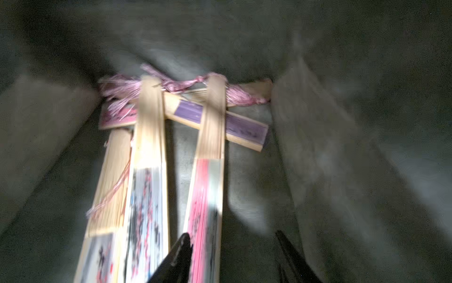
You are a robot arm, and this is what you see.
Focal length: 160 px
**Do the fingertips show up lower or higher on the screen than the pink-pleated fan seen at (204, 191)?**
lower

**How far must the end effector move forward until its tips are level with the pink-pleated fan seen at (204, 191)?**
6 centimetres

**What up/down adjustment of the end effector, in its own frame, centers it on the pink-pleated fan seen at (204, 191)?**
down by 2 centimetres

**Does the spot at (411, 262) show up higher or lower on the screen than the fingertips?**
lower

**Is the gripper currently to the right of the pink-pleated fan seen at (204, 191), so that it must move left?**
yes

